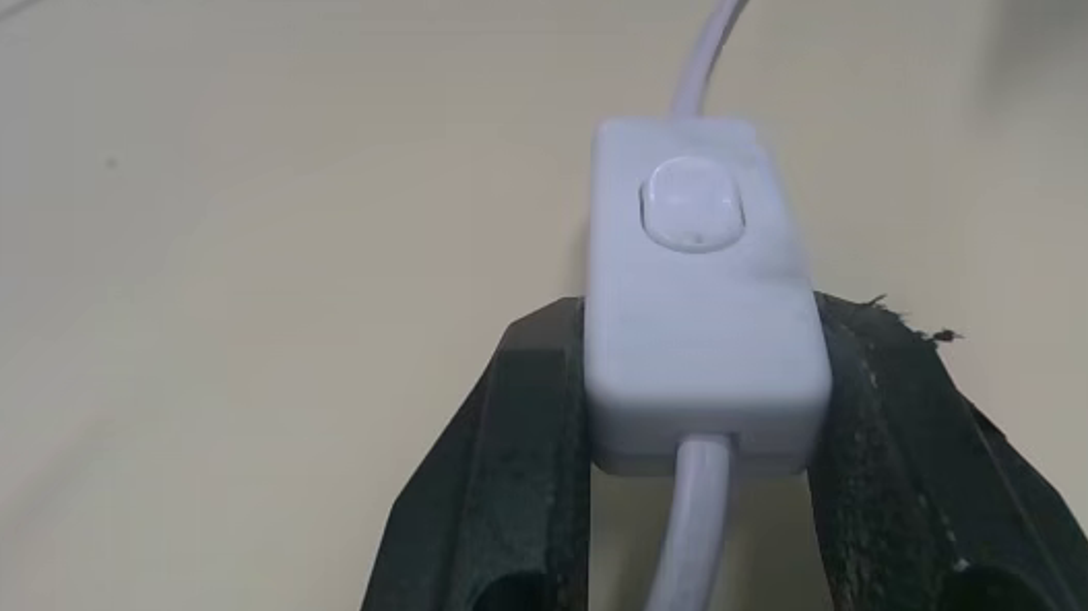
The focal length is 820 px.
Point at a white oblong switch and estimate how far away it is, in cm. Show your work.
Pixel: (690, 193)
Opposite edges: (643, 205), (742, 205)
Apparent size = 742 - 643 = 99 px
True size ~ 1.1 cm
Depth = focal length * true size / apparent size = 820 * 1.1 / 99 = 9.1 cm
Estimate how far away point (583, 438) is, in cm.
7.5
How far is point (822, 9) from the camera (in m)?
0.181
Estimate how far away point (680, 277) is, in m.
0.083
